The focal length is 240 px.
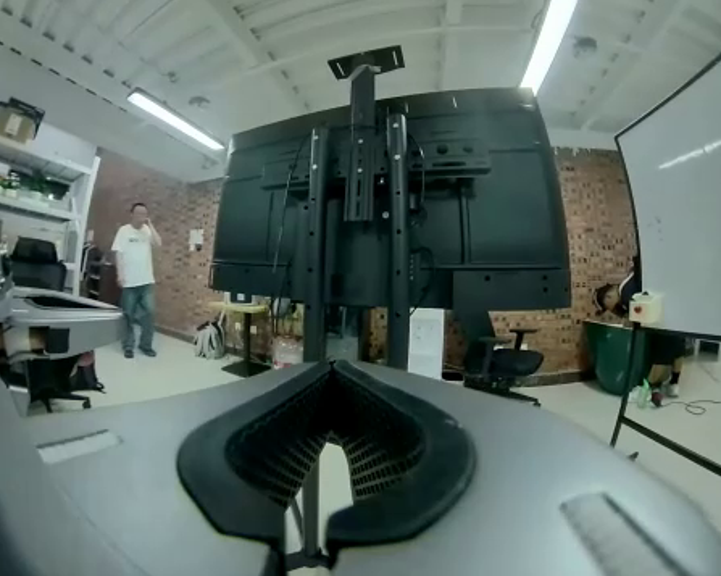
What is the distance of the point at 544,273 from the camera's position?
54.4cm

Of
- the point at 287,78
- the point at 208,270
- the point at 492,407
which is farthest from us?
the point at 208,270

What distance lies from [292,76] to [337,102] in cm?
57.6

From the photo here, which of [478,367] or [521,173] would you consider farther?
[478,367]

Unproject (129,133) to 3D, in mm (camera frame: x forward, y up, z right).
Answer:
(1790, 1771, -2788)

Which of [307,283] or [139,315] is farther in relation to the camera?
[139,315]

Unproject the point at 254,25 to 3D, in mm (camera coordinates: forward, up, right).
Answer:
(1040, 1899, -743)

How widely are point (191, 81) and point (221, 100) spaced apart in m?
0.40

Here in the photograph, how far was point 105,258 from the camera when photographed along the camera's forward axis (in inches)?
142.26

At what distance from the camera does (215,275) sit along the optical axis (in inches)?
31.65

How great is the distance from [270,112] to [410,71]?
1450mm

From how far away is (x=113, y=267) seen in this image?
3147mm

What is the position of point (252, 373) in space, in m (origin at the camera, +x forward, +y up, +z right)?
(2.377, -0.921, -1.096)

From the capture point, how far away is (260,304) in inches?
95.72

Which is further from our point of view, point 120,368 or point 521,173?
point 120,368

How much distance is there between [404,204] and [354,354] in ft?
6.03

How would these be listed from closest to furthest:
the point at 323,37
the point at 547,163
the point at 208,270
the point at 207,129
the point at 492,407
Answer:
1. the point at 492,407
2. the point at 547,163
3. the point at 323,37
4. the point at 207,129
5. the point at 208,270

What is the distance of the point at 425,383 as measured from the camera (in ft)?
0.31

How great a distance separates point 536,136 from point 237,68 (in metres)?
2.36

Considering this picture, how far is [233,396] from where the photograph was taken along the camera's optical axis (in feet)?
0.25

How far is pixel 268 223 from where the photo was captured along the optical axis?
76.0cm

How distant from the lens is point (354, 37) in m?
1.27

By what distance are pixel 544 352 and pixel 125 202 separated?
7134 millimetres
